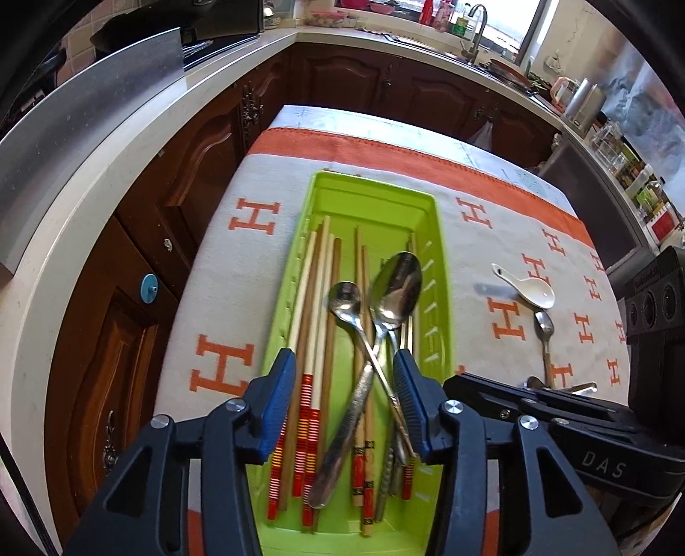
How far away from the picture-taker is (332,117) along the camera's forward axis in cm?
37.8

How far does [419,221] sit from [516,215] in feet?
0.686

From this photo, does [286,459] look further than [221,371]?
No

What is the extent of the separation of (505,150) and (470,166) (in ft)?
2.490

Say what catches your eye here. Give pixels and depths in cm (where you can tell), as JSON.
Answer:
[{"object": "tap", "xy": [475, 49]}, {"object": "green tray", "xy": [436, 239], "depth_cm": 21.3}, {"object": "chopsticks", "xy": [319, 273], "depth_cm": 21.7}]

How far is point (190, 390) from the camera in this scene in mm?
162

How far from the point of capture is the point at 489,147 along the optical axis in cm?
81.7

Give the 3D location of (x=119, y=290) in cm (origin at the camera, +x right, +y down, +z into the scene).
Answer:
(-23.0, 0.1, 20.2)

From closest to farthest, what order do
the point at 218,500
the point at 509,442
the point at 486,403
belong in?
the point at 218,500, the point at 509,442, the point at 486,403

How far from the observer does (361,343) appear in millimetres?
193

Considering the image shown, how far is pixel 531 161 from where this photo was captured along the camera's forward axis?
841 millimetres

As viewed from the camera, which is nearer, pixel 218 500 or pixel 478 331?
pixel 218 500

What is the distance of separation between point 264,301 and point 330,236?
0.083 meters

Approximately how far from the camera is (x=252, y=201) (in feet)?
0.829

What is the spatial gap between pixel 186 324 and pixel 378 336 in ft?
0.499

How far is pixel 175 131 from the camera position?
213 millimetres

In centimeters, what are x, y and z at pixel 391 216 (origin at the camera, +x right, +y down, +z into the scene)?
(5.1, -7.4, 25.3)

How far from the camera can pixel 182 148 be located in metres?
0.265
